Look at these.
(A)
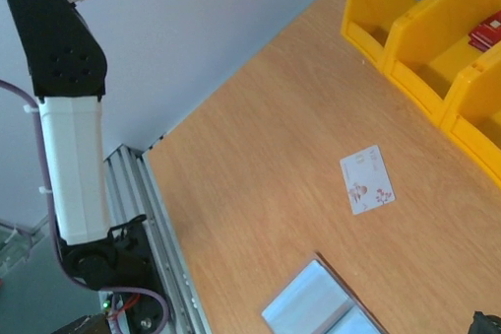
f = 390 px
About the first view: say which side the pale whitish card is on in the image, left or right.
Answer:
Right.
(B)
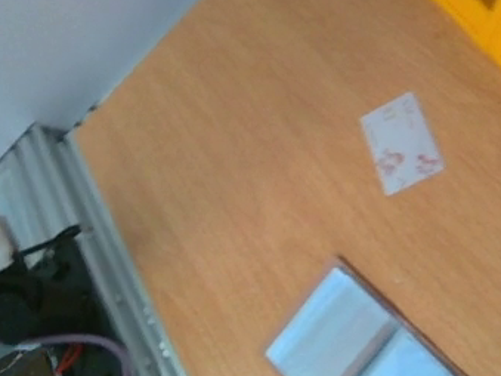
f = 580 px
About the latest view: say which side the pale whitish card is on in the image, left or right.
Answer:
Right.
